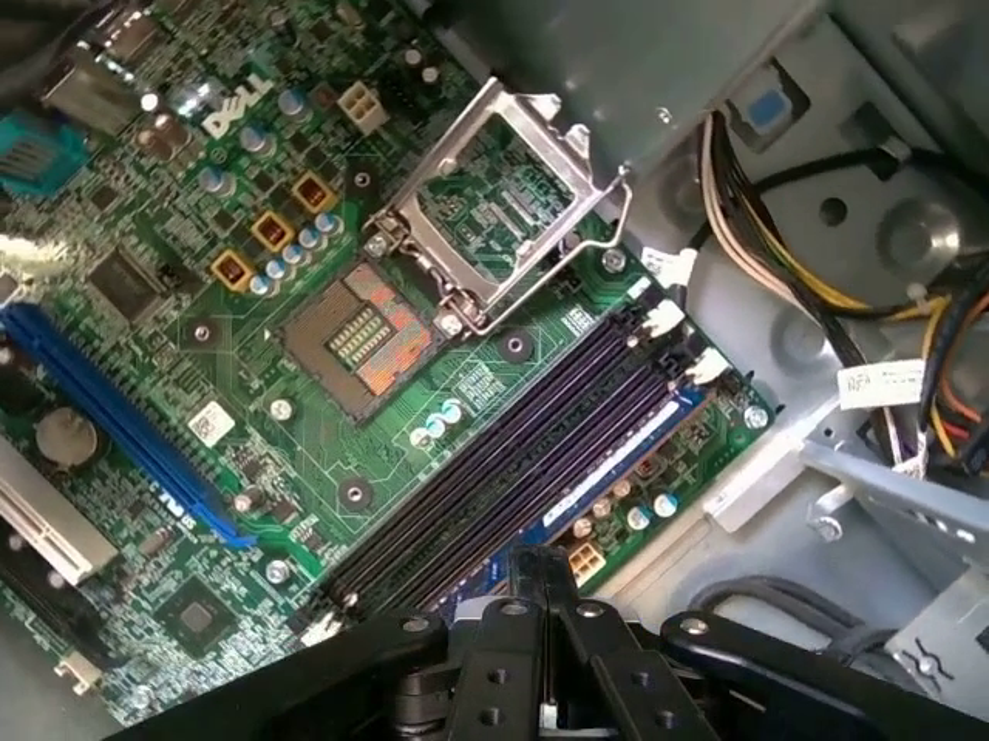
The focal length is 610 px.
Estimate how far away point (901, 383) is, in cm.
18.0
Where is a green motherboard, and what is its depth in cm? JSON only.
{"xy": [303, 378], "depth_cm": 20.9}
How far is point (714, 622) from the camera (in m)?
0.107
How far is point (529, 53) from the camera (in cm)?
17.3
